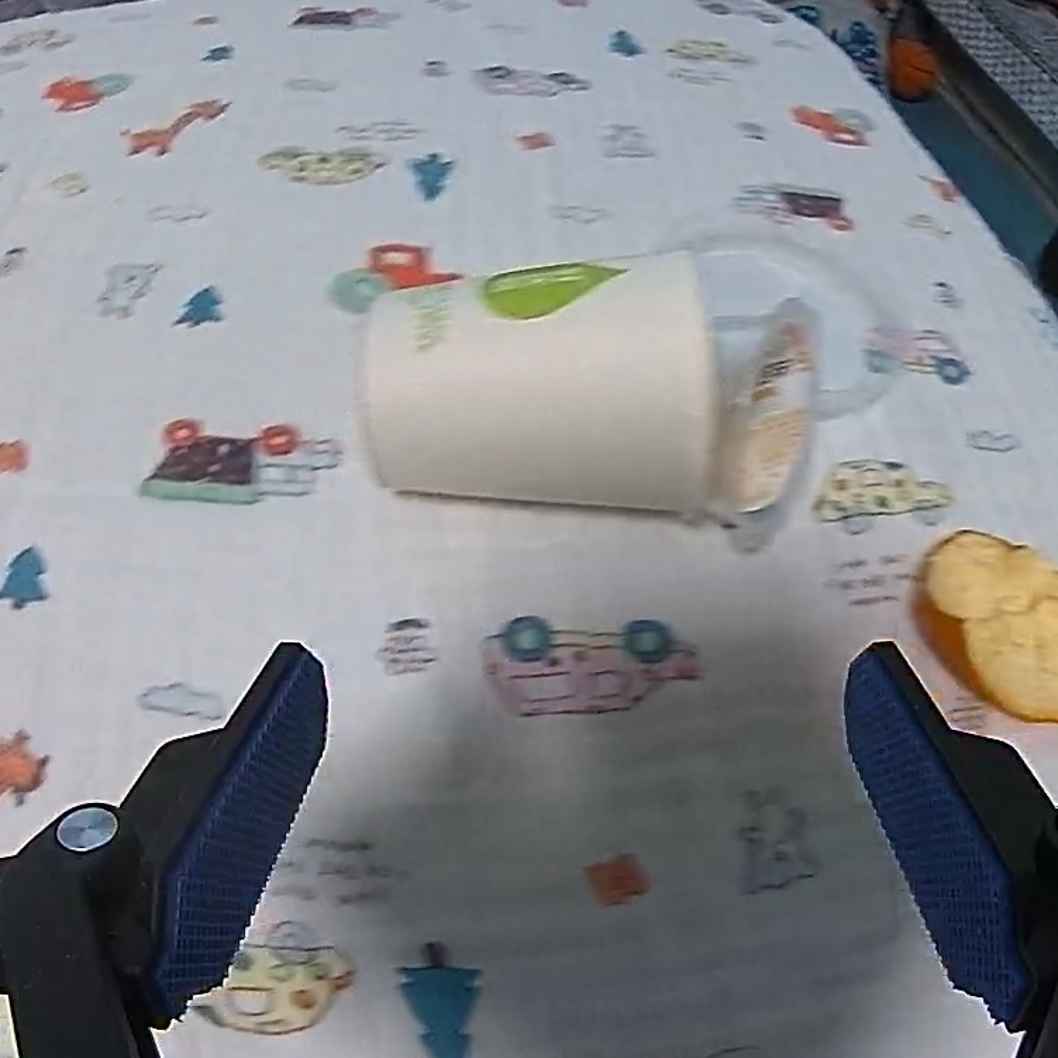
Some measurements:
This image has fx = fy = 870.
Give the true size of the paper cup at (569, 379) along its longest axis.
[A] 51 millimetres [B] 84 millimetres [C] 140 millimetres
Answer:
B
What's the distance to the paper cup at (569, 379) from the camera position?
[A] 197 millimetres [B] 43 millimetres [C] 20 millimetres [D] 92 millimetres
Answer:
A
Looking at the picture, what's the actual width of the paper cup at (569, 379)?
[A] 58 millimetres [B] 105 millimetres [C] 352 millimetres [D] 193 millimetres
Answer:
A
